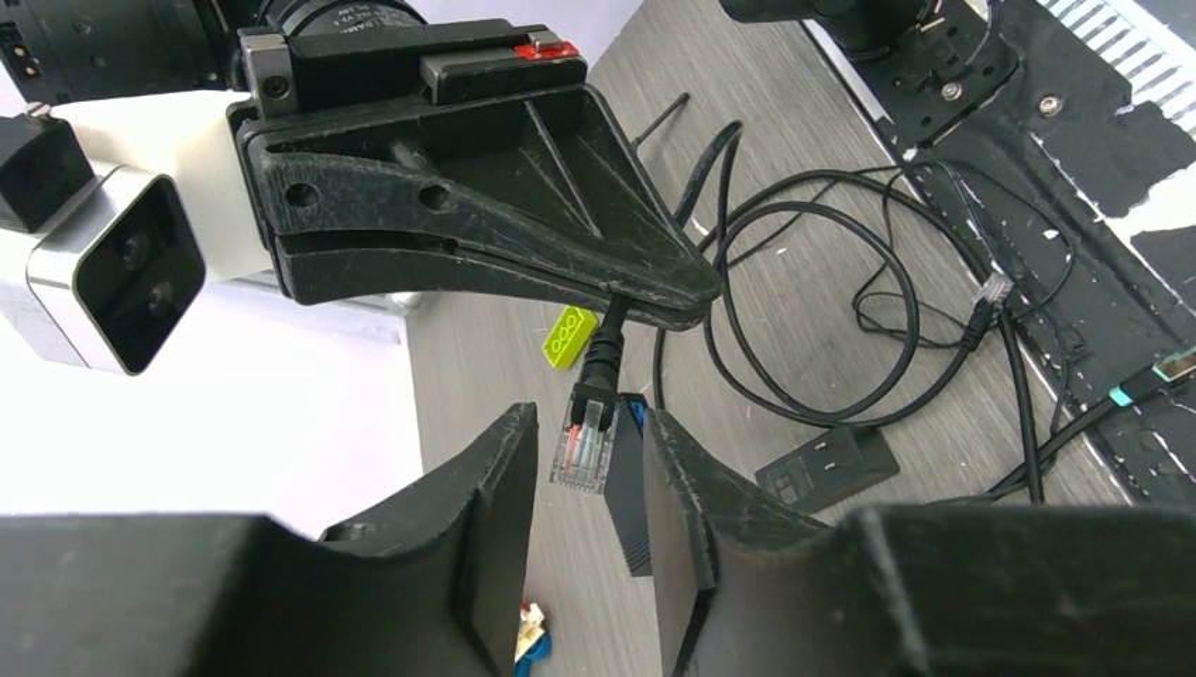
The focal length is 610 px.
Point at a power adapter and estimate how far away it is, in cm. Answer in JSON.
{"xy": [845, 461], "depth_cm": 35.1}
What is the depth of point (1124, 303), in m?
0.299
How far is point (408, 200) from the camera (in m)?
0.157
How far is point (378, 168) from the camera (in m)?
0.150
